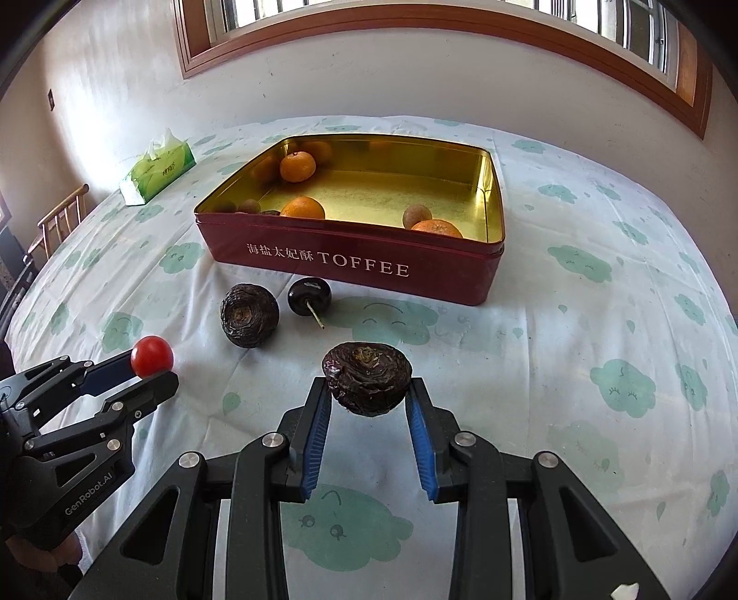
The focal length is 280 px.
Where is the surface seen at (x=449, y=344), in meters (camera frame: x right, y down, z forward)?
(0.048, 0.018, 0.164)

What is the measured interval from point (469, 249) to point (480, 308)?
0.160ft

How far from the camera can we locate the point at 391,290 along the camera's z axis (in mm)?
191

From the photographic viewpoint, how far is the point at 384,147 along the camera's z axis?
0.900 ft

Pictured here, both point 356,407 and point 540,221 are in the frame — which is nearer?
point 356,407

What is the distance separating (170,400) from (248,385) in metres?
0.060

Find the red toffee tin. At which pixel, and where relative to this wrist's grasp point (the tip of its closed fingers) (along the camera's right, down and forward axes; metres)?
[369,263], offset (0.000, -0.068, 0.049)

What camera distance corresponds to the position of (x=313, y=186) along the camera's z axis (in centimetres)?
29.2

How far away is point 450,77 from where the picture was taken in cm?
44.7

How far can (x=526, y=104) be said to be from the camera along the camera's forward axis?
427mm

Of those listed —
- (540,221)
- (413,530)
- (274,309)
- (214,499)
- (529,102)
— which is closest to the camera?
(214,499)

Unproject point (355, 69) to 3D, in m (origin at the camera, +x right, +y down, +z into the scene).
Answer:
(-0.031, -0.581, 0.489)

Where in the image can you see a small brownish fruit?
(416, 215)

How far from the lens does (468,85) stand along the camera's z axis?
44.7 centimetres

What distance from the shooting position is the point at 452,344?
164 mm

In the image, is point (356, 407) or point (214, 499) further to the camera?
point (356, 407)

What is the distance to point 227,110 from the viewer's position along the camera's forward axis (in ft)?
2.117

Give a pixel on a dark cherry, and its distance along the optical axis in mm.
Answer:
[309,296], 169 mm

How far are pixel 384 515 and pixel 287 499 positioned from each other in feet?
0.222

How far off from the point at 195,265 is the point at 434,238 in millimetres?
208
